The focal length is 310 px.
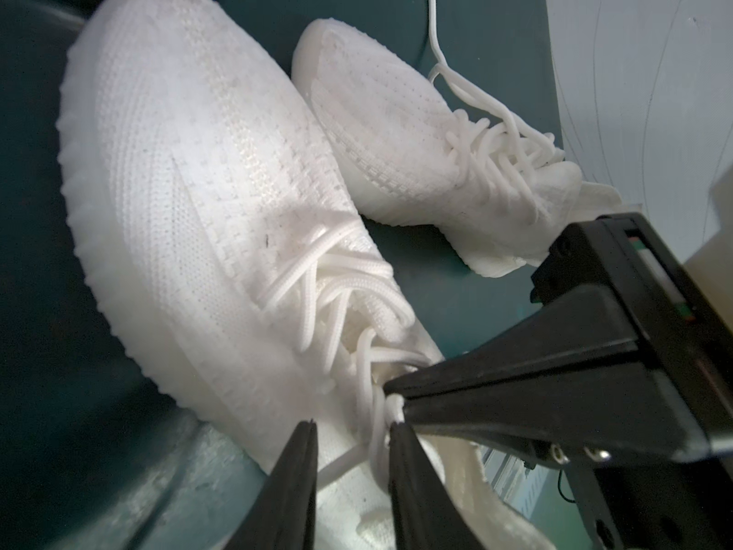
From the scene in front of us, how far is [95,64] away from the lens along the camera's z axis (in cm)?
8.0

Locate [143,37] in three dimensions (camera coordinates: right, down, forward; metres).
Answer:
(-0.064, -0.063, 0.083)

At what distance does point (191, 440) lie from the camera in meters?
0.117

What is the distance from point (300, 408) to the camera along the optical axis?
4.04 inches

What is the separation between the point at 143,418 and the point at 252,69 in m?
0.120

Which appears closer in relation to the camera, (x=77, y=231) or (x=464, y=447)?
(x=77, y=231)

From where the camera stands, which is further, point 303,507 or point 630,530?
point 630,530

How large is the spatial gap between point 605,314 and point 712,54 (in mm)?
621

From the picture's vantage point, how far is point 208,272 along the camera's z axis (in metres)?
0.091

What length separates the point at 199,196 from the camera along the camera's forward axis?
0.089 metres

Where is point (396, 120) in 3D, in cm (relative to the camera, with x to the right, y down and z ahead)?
(1.4, -7.2, 15.2)

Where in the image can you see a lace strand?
(374,429)

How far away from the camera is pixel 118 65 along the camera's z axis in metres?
0.081

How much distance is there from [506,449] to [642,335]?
0.057 m

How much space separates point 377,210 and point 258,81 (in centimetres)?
8.7

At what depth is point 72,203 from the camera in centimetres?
8.4

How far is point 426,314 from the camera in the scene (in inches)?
9.05
